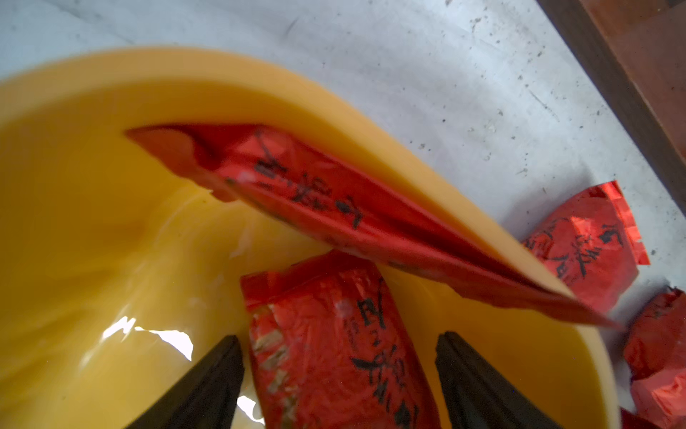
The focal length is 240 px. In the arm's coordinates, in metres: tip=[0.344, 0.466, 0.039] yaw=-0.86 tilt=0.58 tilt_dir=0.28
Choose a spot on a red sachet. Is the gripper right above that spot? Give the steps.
Red sachet: pixel (337, 368)
Going straight down, the gripper lands at: (340, 347)
Error right in the image ≈ -0.004 m
Error up in the image ≈ 0.000 m
Image right, in the arm's axes = (cos(yaw), sin(yaw)) = (cos(-0.86), sin(-0.86)) = (0.652, -0.758)
Image up, in the arm's axes = (-sin(yaw), cos(yaw)) = (0.758, 0.652)
Move = error right × image right + error up × image up = -0.004 × (0.652, -0.758) + 0.000 × (0.758, 0.652) = (-0.003, 0.003) m
Target = tip + move = (0.344, 0.466) + (-0.003, 0.003) = (0.341, 0.469) m
Length of the move = √((-0.003)² + 0.003²) = 0.004 m
Lined up (within 0.02 m)? 0.004 < 0.02, so yes
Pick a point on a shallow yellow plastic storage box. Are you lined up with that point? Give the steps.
Shallow yellow plastic storage box: pixel (127, 254)
Going straight down, the gripper lands at: (340, 347)
Error right in the image ≈ -0.074 m
Error up in the image ≈ 0.035 m
Image right, in the arm's axes = (cos(yaw), sin(yaw)) = (cos(-0.86), sin(-0.86)) = (0.652, -0.758)
Image up, in the arm's axes = (-sin(yaw), cos(yaw)) = (0.758, 0.652)
Move = error right × image right + error up × image up = -0.074 × (0.652, -0.758) + 0.035 × (0.758, 0.652) = (-0.022, 0.079) m
Target = tip + move = (0.344, 0.466) + (-0.022, 0.079) = (0.322, 0.545) m
Length of the move = √((-0.022)² + 0.079²) = 0.082 m
Lined up (within 0.02 m)? 0.082 ≥ 0.02, so no
